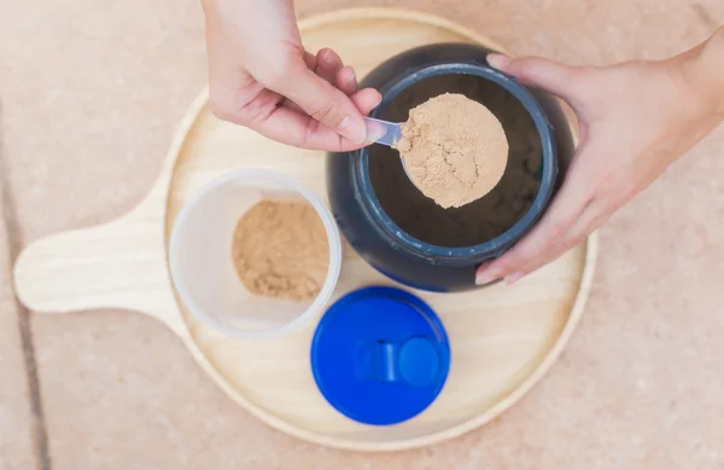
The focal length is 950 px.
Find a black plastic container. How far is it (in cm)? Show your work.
Position in the image: (414, 215)
Endpoints: (375, 266), (515, 82)
Apparent span = sqrt((515 - 375)**2 + (266 - 82)**2) = 231 px
Physical span ~ 12.9 cm
Depth = focal length * physical span / apparent span = 950 * 12.9 / 231 = 53.1 cm
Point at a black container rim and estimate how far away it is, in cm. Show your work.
Position in the image: (541, 195)
Endpoints: (442, 257), (492, 69)
Apparent span = sqrt((492 - 442)**2 + (257 - 69)**2) = 195 px
Physical span ~ 10.7 cm
Depth = focal length * physical span / apparent span = 950 * 10.7 / 195 = 52.1 cm
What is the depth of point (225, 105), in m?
0.56
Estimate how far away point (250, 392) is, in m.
0.65
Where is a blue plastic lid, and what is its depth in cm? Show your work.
Position in the image: (380, 355)
Endpoints: (311, 342), (448, 369)
Apparent span = sqrt((448 - 311)**2 + (369 - 342)**2) = 140 px
Physical span ~ 9.5 cm
Depth = focal length * physical span / apparent span = 950 * 9.5 / 140 = 64.5 cm
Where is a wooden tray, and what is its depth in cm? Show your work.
Position in the image: (280, 366)
Endpoints: (39, 241), (565, 337)
Apparent span = sqrt((565 - 39)**2 + (337 - 241)**2) = 535 px
Physical span ~ 36.6 cm
Depth = focal length * physical span / apparent span = 950 * 36.6 / 535 = 65.0 cm
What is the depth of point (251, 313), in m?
0.65
